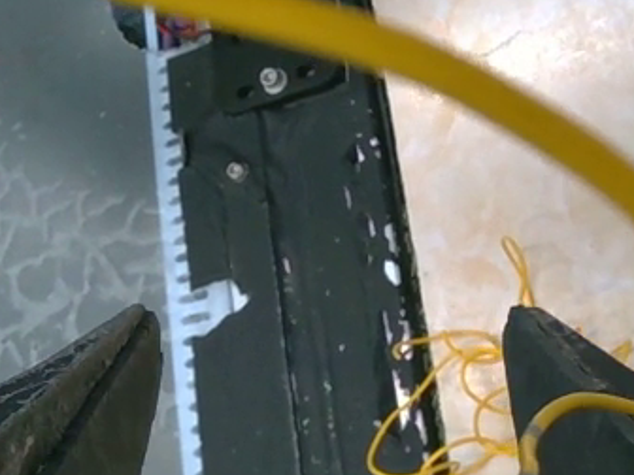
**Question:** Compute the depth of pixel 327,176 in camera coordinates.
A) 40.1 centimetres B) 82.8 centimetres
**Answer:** A

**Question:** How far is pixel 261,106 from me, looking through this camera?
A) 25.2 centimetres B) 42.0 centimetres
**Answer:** B

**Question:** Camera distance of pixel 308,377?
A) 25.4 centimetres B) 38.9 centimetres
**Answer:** B

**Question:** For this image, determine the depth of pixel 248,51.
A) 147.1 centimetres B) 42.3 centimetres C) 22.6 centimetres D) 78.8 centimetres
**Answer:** B

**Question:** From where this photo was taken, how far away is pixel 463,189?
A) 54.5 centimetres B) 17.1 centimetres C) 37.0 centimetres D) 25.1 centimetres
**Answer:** C

